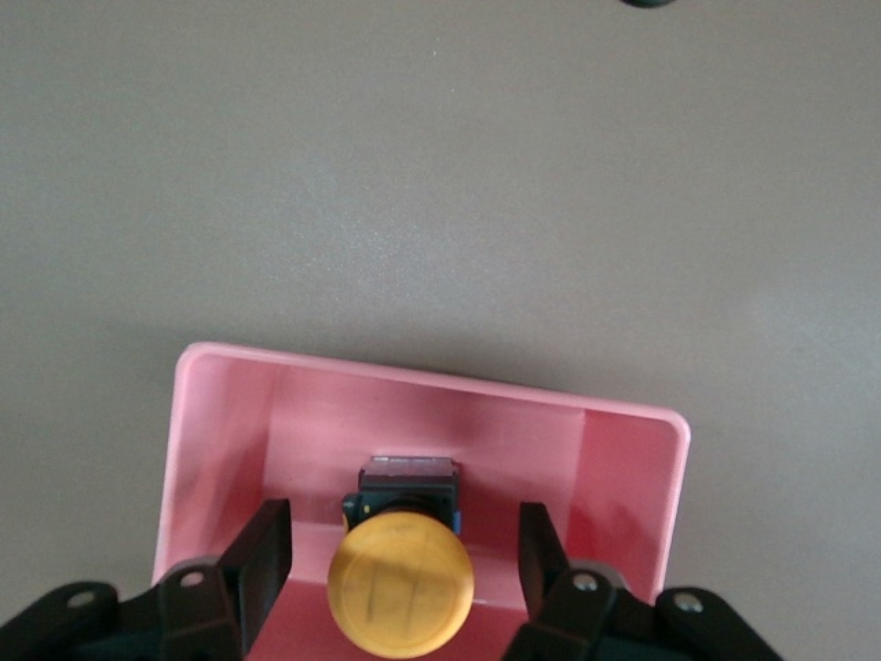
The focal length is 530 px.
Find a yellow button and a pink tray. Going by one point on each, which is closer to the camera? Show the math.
Yellow button: at (402, 574), depth ≈ 13.5 cm
Pink tray: at (267, 423), depth ≈ 21.1 cm
Depths: 13.5 < 21.1
Answer: yellow button
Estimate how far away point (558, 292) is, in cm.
21.8
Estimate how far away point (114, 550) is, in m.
0.217
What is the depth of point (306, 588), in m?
0.213
